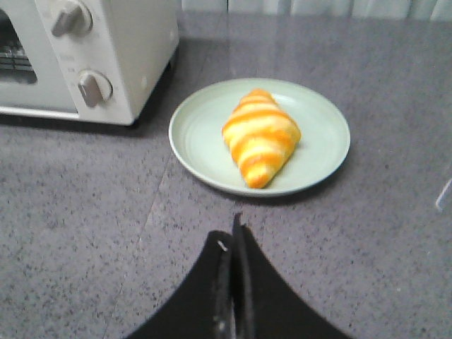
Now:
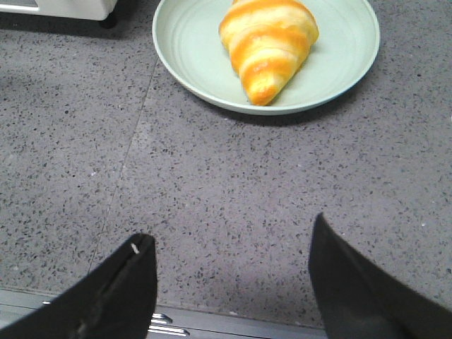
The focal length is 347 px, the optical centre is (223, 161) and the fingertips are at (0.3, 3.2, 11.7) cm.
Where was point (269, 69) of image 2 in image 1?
[262, 161]
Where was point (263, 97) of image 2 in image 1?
[257, 182]
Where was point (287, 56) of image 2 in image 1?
[276, 151]
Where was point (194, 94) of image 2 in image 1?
[201, 179]
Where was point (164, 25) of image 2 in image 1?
[178, 127]
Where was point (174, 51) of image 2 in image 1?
[185, 147]
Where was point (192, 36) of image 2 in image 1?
[200, 136]
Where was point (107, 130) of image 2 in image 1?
[127, 209]
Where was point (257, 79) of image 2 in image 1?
[252, 168]
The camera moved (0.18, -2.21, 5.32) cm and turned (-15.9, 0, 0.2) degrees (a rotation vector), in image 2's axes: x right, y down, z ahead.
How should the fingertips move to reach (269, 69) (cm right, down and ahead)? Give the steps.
Match in image 1: (262, 161)
Lens distortion: small
Corrected for the turn = (262, 161) rotated by (15.9, 0, -0.2) degrees = (263, 62)
Disparity in y = 62 - 69 = -7 px, too small to triangulate
Estimated depth ~ 27.2 cm
Right of the camera = (x - centre x) * depth / focal length = (269 - 223) * 27.2 / 347 = 3.6 cm
Down from the camera = (y - centre y) * depth / focal length = (69 - 161) * 27.2 / 347 = -7.2 cm
Offset = (right, down, depth) - fingertips = (3.6, -7.2, 27.2) - (0.3, 3.2, 11.7) = (3.3, -10.4, 15.5) cm
Between the fingers? no
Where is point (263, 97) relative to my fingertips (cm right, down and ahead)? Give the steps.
Match in image 1: (257, 182)
Lens distortion: small, but the parallax is too slight for a reliable depth
Estimated depth ~ 27.4 cm
Right of the camera = (x - centre x) * depth / focal length = (263 - 223) * 27.4 / 347 = 3.2 cm
Down from the camera = (y - centre y) * depth / focal length = (97 - 161) * 27.4 / 347 = -5.1 cm
Offset = (right, down, depth) - fingertips = (3.2, -5.1, 27.4) - (0.3, 3.2, 11.7) = (2.9, -8.3, 15.7) cm
Between the fingers? no
